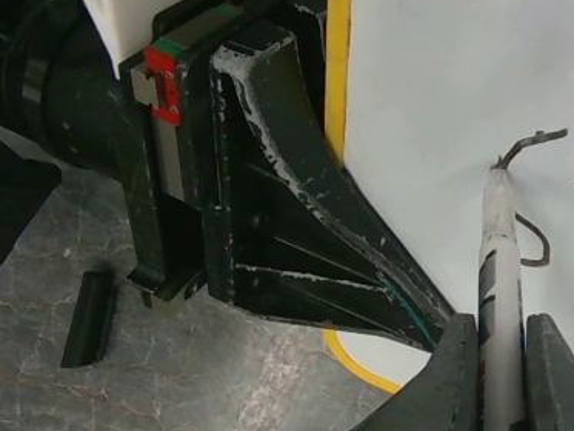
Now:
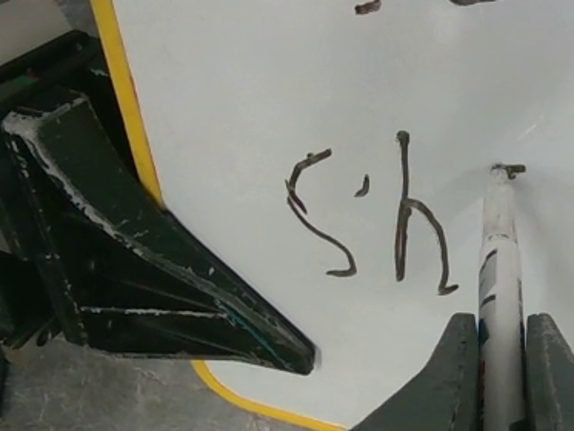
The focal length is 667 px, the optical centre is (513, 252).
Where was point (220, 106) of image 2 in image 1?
[449, 66]
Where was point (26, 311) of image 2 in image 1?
[179, 261]
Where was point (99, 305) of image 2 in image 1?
[255, 263]
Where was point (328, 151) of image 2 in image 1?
[563, 132]
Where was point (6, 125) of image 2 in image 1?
[217, 61]
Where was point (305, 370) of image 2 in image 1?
hidden
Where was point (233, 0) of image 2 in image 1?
out of view
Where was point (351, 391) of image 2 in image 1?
hidden
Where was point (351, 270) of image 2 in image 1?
[543, 261]
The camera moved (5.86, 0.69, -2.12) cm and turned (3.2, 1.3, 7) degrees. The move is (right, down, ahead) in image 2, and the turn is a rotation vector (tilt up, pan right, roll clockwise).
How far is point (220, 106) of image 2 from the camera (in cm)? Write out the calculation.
Match in image 1: (449, 66)
Lens distortion: small
With the camera's turn undone = (449, 66) rotated by (-3.2, -1.3, -7) degrees = (415, 115)
Shift in x = 415 - 220 = 195 px
Pixels from centre = 415 - 513 = -98 px
Depth = (focal length · move right - pixels from centre · move ahead) / shift = (667 · 5.86 - (-98) · (-2.12)) / 195 = (3908.62 - 207.76) / 195 = 3700.86 / 195 = 19.0 cm
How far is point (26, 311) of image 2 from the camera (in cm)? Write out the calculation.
Match in image 1: (179, 261)
Lens distortion: too large to triangulate
Depth ≈ 22.1 cm
